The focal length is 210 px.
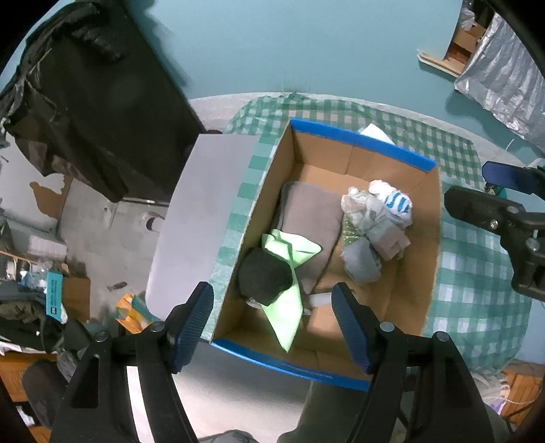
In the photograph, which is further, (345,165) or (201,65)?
(201,65)

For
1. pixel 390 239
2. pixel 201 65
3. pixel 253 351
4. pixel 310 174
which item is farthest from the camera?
pixel 201 65

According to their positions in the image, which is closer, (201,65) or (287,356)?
(287,356)

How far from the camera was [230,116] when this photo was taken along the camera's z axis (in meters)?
0.97

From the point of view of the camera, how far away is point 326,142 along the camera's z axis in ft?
0.93

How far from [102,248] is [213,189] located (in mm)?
1528

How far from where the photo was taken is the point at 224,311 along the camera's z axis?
22.0 centimetres

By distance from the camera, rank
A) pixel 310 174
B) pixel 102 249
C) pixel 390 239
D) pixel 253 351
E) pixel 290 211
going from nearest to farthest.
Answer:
pixel 253 351, pixel 390 239, pixel 290 211, pixel 310 174, pixel 102 249

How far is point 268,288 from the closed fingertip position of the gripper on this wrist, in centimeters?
9.0

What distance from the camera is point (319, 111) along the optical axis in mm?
781

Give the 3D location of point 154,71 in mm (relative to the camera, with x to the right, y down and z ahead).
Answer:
(-483, -648, 571)

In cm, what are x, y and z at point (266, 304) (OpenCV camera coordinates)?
(-0.6, 8.7, 23.1)

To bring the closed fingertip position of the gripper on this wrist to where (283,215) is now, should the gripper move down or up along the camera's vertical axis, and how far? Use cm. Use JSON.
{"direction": "up", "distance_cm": 5.6}

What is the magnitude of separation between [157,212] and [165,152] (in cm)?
53.0

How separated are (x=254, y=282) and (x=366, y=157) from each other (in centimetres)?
24.0

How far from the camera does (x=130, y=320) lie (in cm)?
78.7

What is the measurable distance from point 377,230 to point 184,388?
0.77 meters

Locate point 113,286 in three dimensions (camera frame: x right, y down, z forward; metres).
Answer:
(-1.127, 0.408, 1.133)

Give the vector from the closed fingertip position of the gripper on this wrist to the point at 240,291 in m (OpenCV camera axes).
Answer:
(-0.039, 0.043, 0.124)

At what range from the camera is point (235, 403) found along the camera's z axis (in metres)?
0.51

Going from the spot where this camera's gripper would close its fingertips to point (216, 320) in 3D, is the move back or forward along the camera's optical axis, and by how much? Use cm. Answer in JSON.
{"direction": "forward", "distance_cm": 7.6}

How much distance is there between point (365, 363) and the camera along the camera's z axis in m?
0.06

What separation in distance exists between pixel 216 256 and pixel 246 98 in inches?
32.54

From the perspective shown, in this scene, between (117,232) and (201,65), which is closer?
(201,65)

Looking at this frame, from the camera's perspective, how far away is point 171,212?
37.4cm

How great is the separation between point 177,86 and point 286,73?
531 millimetres

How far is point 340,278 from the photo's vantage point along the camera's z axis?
0.997 feet
